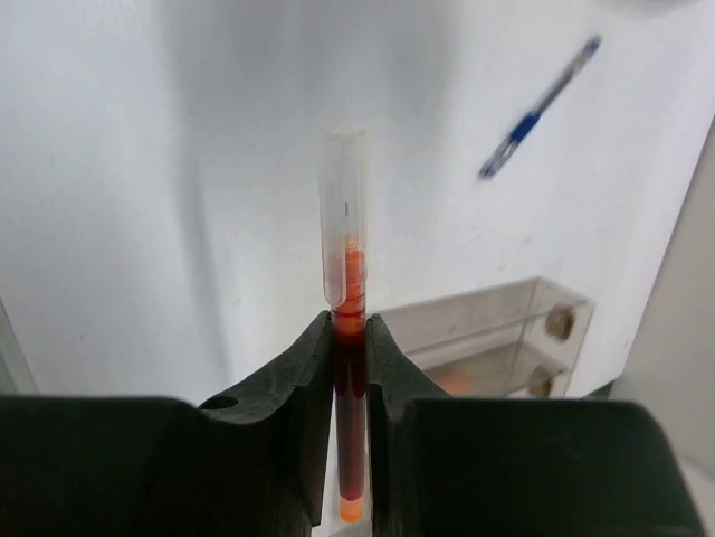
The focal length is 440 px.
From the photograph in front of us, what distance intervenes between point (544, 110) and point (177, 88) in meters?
0.283

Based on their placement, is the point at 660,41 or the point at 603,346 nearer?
the point at 660,41

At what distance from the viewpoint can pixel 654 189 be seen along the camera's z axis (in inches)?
20.00

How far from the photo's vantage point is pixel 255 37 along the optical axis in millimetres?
231

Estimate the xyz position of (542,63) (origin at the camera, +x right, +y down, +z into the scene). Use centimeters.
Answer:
(13.7, -15.8, 34.0)

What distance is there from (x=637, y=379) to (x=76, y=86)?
77.0 cm

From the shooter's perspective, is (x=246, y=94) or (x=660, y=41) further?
(x=660, y=41)

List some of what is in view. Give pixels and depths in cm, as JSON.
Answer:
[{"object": "red pen", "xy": [348, 291], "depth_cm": 11.8}]

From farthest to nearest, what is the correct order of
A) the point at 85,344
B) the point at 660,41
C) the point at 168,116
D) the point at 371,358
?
1. the point at 660,41
2. the point at 85,344
3. the point at 168,116
4. the point at 371,358

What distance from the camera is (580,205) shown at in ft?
1.455

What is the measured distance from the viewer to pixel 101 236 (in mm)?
232

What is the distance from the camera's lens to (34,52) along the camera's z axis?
0.189m

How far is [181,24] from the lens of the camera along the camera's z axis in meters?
0.212

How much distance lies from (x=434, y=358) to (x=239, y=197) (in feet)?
0.813

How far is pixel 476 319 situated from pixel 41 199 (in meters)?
0.354

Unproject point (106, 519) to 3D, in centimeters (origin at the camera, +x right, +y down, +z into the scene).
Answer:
(-1.7, 1.7, 2.9)

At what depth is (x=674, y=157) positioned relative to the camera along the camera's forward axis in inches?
19.72

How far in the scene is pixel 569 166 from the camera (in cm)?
40.8
